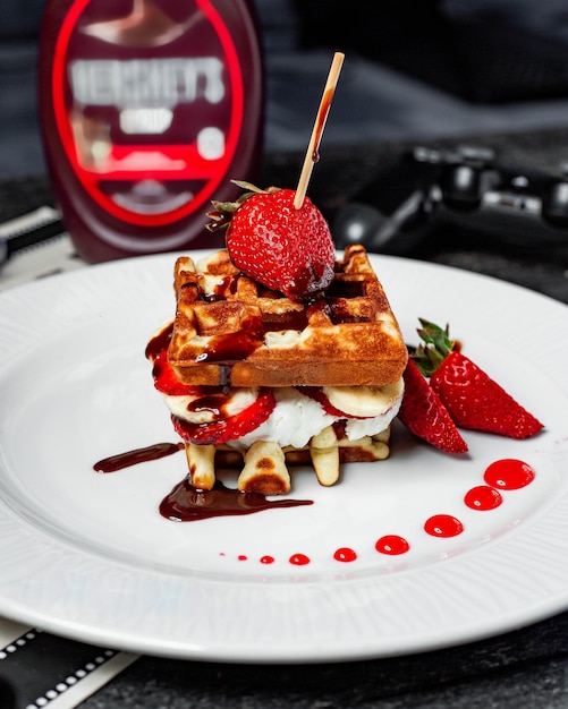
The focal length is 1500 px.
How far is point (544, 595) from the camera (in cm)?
49.2
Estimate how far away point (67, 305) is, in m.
0.706
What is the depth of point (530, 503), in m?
0.569
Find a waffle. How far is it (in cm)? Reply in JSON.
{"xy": [284, 329], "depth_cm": 59.0}
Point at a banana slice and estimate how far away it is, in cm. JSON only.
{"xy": [365, 399], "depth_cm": 57.9}
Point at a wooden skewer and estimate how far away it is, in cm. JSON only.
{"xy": [319, 129], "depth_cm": 58.1}
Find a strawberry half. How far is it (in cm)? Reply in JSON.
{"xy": [471, 389], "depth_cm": 61.1}
